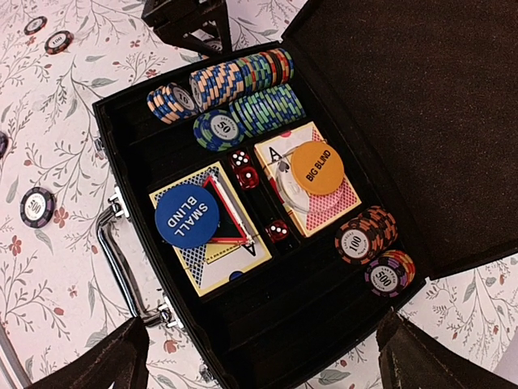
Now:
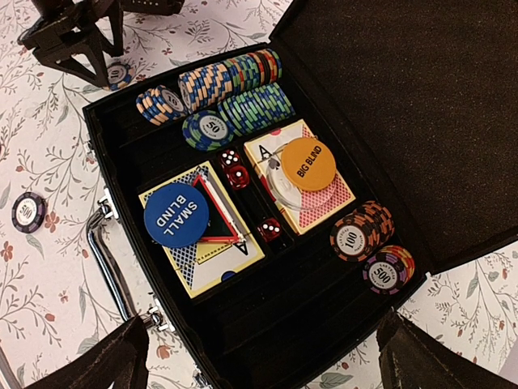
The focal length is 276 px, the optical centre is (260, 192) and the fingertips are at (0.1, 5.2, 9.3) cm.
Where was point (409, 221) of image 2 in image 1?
[412, 227]
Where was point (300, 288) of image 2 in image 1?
[304, 288]
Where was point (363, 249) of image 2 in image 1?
[367, 253]
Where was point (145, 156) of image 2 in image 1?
[155, 155]
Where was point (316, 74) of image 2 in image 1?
[327, 77]
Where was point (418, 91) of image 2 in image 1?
[428, 101]
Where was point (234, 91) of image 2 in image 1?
[245, 91]
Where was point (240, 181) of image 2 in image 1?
[250, 182]
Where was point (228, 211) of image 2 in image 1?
[238, 212]
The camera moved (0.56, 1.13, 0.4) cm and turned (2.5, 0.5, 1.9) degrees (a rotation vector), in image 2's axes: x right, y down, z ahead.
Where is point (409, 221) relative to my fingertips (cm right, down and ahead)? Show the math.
Same point in image 1: (412, 227)
Lens distortion: significant, but it mostly cancels in the depth
Corrected for the turn = (412, 227) rotated by (-2.5, -0.5, -1.9) degrees = (411, 234)
Parallax in y = 234 − 221 = 13 px
Pixels from centre = 234 − 192 = 42 px
Depth = (focal length × move down − pixels from centre × move ahead) ÷ parallax = (276 × 1.13 − 42 × 0.4) ÷ 13 = (311.88 − 16.8) ÷ 13 = 295.08 ÷ 13 = 22.7 cm
Right of the camera ≈ 13.6 cm
Down from the camera ≈ 2.6 cm
From the fingertips = (right, down, depth) − fingertips = (13.6, 2.6, 22.7) − (0.1, 5.2, 9.3) = (13.5, -2.6, 13.4) cm
Is that point where the fingertips would close? no
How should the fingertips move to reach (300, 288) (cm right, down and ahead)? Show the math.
Same point in image 1: (304, 288)
Lens distortion: small
Corrected for the turn = (304, 288) rotated by (-2.5, -0.5, -1.9) degrees = (306, 300)
Parallax in y = 300 − 288 = 12 px
Pixels from centre = 300 − 192 = 108 px
Depth = (focal length × move down − pixels from centre × move ahead) ÷ parallax = (276 × 1.13 − 108 × 0.4) ÷ 12 = (311.88 − 43.2) ÷ 12 = 268.68 ÷ 12 = 22.4 cm
Right of the camera ≈ 3.4 cm
Down from the camera ≈ 8.1 cm
From the fingertips = (right, down, depth) − fingertips = (3.4, 8.1, 22.4) − (0.1, 5.2, 9.3) = (3.3, 2.9, 13.1) cm
Is that point where the fingertips would close? no
